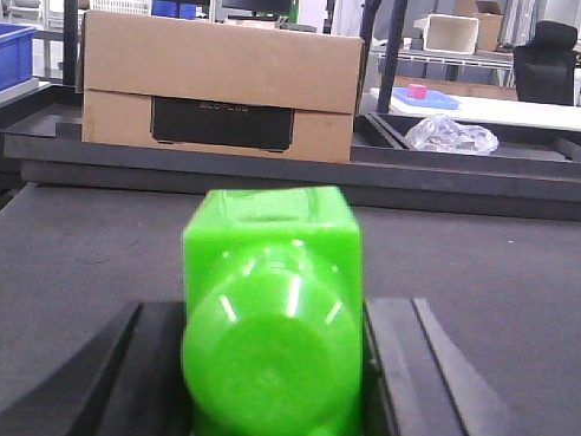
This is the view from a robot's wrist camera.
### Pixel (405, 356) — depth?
The camera is 94 mm from pixel (405, 356).

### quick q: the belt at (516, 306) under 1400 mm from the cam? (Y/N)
Y

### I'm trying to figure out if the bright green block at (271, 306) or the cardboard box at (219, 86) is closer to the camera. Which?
The bright green block sits closer.

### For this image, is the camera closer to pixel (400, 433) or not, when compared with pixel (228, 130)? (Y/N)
Y

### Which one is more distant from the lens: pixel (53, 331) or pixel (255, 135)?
I'd go with pixel (255, 135).

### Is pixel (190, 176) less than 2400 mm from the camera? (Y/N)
Y

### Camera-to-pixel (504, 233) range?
Close to 992 mm.

